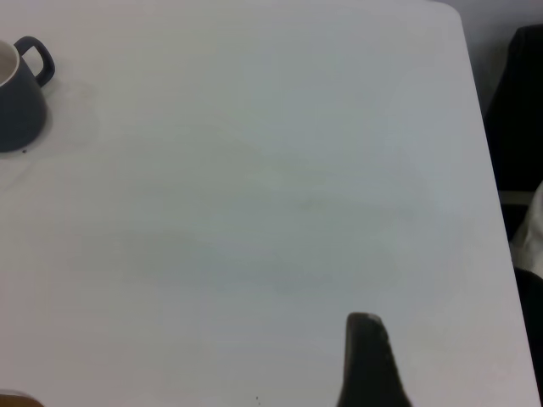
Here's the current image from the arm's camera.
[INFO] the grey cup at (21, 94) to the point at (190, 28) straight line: 240 millimeters
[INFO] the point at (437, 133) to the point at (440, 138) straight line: 8 millimeters
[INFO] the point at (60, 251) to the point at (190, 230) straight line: 123 millimeters
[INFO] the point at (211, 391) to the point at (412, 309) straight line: 200 millimeters
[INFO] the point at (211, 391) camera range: 441 millimeters
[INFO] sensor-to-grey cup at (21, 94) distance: 502 millimeters
